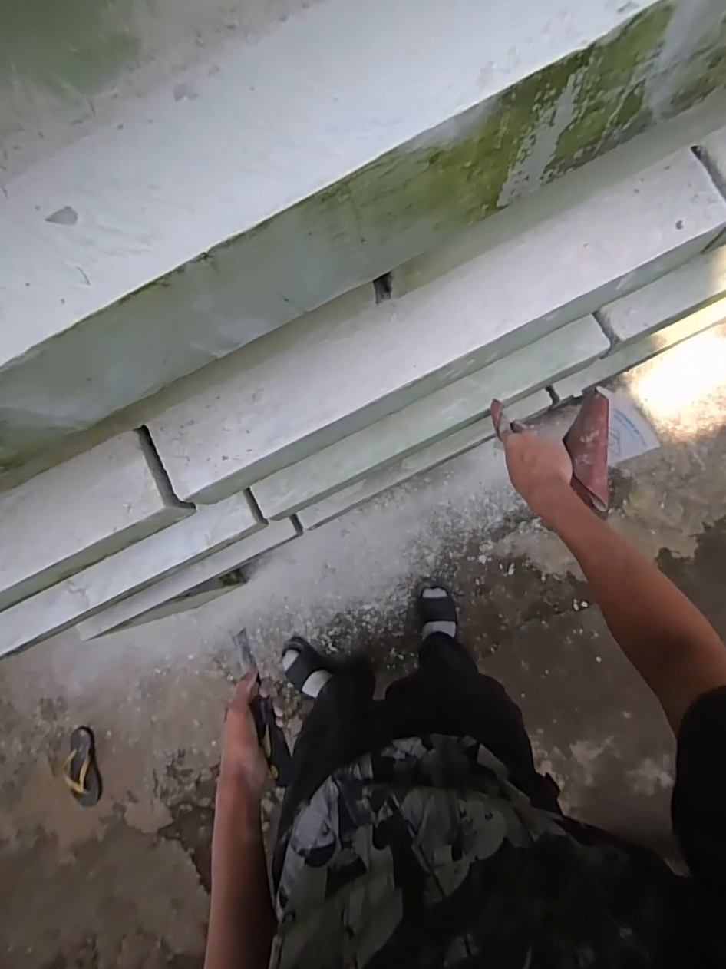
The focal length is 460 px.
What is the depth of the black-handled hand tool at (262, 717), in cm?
59.6
